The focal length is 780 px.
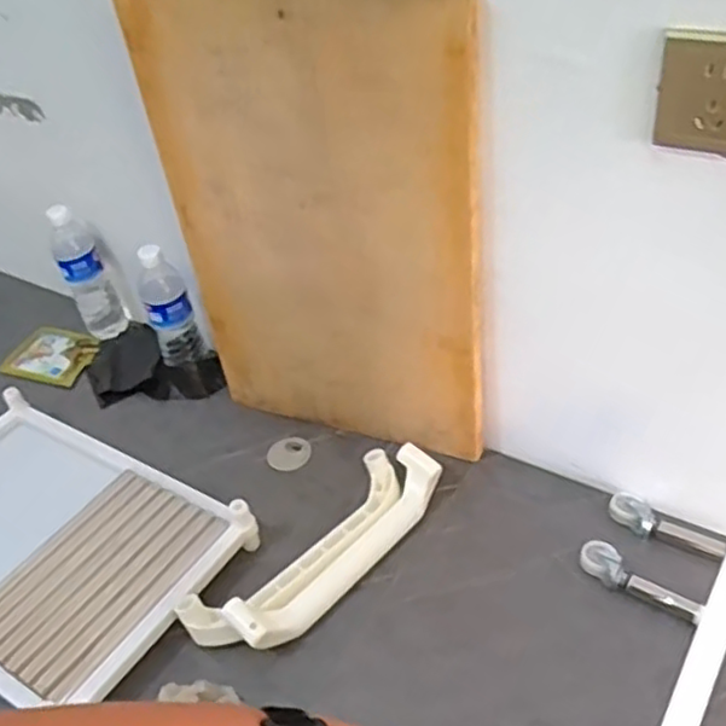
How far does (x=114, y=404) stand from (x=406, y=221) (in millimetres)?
552

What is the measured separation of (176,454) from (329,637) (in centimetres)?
35.6

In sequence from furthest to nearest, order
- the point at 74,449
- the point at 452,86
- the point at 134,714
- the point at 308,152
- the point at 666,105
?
the point at 74,449, the point at 308,152, the point at 452,86, the point at 666,105, the point at 134,714

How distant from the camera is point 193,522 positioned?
88.8 centimetres

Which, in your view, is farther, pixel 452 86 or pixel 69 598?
pixel 69 598

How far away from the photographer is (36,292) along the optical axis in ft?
4.617

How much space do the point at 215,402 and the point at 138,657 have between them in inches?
15.72

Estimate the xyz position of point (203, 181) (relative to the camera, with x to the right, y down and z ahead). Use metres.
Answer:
(-0.175, -0.198, 0.865)

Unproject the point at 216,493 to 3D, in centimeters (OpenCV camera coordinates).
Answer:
(-18.4, 16.4, 97.7)

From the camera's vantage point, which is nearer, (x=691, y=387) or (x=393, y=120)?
(x=393, y=120)

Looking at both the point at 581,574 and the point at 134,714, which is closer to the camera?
the point at 134,714

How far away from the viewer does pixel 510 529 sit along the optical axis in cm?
88.0

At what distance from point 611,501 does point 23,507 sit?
2.498ft

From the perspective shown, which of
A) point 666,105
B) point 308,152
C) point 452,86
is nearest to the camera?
point 666,105

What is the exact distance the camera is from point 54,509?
1.075 metres

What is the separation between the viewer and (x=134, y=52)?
802mm

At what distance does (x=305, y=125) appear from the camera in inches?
30.45

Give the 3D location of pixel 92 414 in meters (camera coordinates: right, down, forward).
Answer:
(-0.381, 0.074, 1.102)

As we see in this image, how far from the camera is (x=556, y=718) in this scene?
0.727 m

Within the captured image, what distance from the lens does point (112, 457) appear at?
3.622 feet

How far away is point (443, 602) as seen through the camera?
32.73 inches

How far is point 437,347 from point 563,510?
23.8cm

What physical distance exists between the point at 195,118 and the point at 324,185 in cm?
14.8
